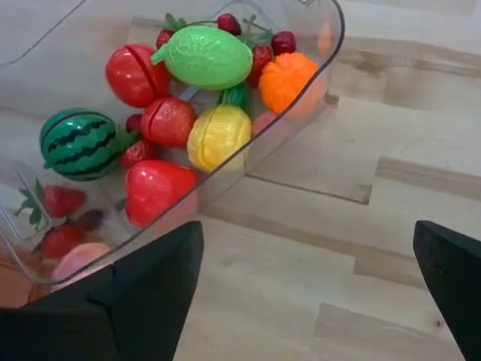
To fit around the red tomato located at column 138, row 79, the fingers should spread 4.5 centimetres.
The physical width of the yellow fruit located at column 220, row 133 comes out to 5.7 centimetres.
